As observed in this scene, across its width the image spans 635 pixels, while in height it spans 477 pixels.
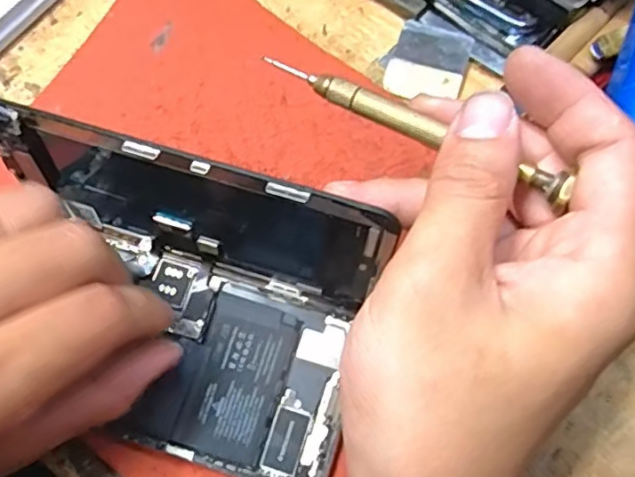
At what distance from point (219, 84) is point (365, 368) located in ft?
0.589

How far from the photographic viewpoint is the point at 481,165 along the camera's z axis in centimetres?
17.1

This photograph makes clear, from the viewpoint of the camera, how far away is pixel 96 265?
19.7 centimetres

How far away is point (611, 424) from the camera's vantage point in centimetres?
24.8

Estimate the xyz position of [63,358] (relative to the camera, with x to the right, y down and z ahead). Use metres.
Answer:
(-0.073, 0.034, 0.174)

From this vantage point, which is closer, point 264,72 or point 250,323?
point 250,323

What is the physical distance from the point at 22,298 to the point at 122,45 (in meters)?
0.160

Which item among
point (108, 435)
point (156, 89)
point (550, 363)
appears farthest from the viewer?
point (156, 89)

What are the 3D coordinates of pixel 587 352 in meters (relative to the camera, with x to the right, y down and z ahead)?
(0.068, 0.029, 0.152)

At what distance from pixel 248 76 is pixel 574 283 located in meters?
0.191

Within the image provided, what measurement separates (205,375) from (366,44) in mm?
177

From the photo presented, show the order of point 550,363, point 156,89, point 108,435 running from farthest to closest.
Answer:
point 156,89 > point 108,435 > point 550,363

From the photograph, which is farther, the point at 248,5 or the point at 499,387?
the point at 248,5

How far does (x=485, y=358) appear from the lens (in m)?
0.152

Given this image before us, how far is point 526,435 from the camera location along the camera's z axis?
0.513ft

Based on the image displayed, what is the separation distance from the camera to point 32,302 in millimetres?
179

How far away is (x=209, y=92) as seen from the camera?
292 millimetres

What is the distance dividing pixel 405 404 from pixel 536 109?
9.8cm

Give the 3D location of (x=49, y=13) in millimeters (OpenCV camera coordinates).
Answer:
(-137, -115, 310)

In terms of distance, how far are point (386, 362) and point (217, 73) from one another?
18.7cm

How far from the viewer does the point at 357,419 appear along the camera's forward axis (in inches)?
6.48

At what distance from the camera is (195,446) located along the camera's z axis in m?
0.241
